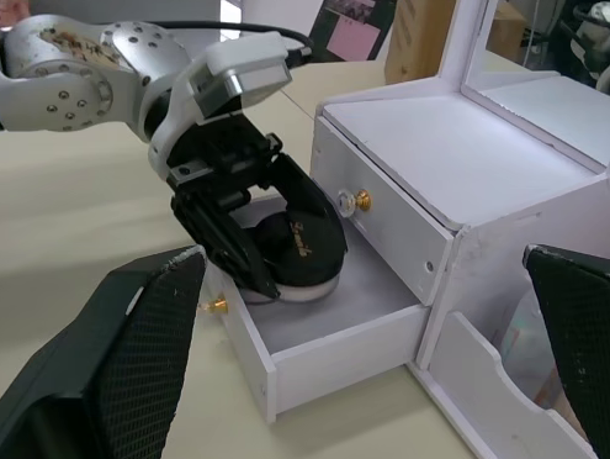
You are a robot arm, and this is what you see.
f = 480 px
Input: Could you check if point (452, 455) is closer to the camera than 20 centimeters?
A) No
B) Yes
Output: A)
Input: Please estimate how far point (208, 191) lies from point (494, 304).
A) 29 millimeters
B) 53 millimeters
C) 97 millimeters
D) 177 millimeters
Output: D)
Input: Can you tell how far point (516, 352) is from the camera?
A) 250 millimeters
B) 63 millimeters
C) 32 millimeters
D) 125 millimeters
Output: A)
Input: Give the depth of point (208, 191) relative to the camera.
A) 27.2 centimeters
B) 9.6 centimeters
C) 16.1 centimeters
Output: A)
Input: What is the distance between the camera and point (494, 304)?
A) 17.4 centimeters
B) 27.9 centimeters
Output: B)
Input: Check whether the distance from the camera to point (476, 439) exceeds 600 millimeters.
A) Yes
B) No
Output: B)
